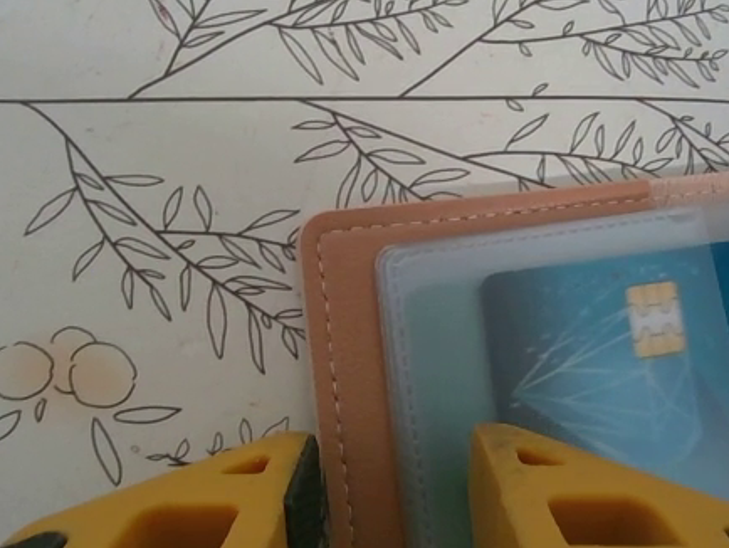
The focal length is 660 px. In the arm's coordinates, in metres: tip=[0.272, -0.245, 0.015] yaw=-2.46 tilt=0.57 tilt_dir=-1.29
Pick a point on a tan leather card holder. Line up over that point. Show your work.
Tan leather card holder: at (353, 367)
Where the gripper would land: (388, 456)
Error right in the picture ≈ -0.005 m
Error up in the picture ≈ 0.013 m
Picture right, in the arm's axes = (cos(yaw), sin(yaw)) = (cos(-2.46), sin(-2.46)) = (-0.777, -0.630)
Picture up, in the arm's axes = (-sin(yaw), cos(yaw)) = (0.630, -0.777)
Move = error right * picture right + error up * picture up = -0.005 * (-0.777, -0.630) + 0.013 * (0.630, -0.777) = (0.012, -0.007) m
New position = tip + move = (0.272, -0.245) + (0.012, -0.007) = (0.284, -0.252) m
Distance to move = sqrt(0.012^2 + (-0.007)^2) = 0.014 m
Lined up already (within 0.02 m)? 0.014 < 0.02, so yes
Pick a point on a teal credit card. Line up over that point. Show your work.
Teal credit card: at (655, 367)
Where the gripper would land: (388, 456)
Error right in the picture ≈ 0.042 m
Error up in the picture ≈ 0.011 m
Picture right, in the arm's axes = (cos(yaw), sin(yaw)) = (cos(-2.46), sin(-2.46)) = (-0.777, -0.630)
Picture up, in the arm's axes = (-sin(yaw), cos(yaw)) = (0.630, -0.777)
Move = error right * picture right + error up * picture up = 0.042 * (-0.777, -0.630) + 0.011 * (0.630, -0.777) = (-0.026, -0.035) m
New position = tip + move = (0.272, -0.245) + (-0.026, -0.035) = (0.246, -0.280) m
Distance to move = sqrt((-0.026)^2 + (-0.035)^2) = 0.044 m
Lined up already (within 0.02 m)? 0.044 >= 0.02, so no
